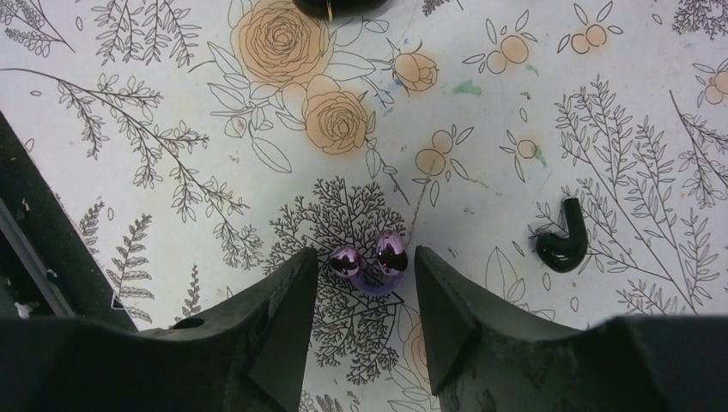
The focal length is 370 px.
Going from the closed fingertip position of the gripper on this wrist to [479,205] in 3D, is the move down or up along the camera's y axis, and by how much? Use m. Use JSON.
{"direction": "up", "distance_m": 0.020}

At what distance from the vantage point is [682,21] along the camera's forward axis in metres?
0.161

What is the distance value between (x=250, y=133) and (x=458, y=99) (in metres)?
0.089

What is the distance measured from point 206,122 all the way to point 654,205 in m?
0.195

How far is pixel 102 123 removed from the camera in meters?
0.152

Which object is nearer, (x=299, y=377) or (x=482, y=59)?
(x=299, y=377)

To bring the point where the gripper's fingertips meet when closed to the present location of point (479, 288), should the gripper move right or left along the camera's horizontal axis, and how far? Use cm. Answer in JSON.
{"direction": "right", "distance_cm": 3.1}

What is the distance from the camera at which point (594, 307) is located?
0.519 feet

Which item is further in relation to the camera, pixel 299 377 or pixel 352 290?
pixel 352 290

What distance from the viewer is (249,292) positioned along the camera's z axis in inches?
3.81

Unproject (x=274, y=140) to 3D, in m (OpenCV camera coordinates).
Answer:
(-0.039, -0.029, 0.154)

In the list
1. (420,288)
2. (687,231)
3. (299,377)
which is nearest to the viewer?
(299,377)

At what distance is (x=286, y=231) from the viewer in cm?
15.4

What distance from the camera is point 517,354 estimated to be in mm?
49

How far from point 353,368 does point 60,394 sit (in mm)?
134

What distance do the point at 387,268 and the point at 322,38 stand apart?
9.9cm

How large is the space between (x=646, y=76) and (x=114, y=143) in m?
0.229

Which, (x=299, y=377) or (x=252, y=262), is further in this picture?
(x=252, y=262)

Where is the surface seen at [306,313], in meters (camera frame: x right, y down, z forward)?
(-0.021, 0.035, 0.125)

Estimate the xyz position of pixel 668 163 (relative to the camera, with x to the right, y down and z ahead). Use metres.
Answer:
(0.131, -0.020, 0.160)

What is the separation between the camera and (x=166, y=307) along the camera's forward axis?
0.498 ft

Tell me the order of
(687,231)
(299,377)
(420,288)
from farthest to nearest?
(687,231) > (420,288) > (299,377)

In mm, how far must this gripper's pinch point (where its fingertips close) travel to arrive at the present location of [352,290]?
17

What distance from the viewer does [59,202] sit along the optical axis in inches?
5.94

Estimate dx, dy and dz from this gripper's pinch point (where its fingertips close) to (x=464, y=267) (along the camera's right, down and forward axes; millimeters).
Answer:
(42, 6, 7)

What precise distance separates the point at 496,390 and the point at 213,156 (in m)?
0.137

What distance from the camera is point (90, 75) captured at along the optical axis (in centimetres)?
15.2
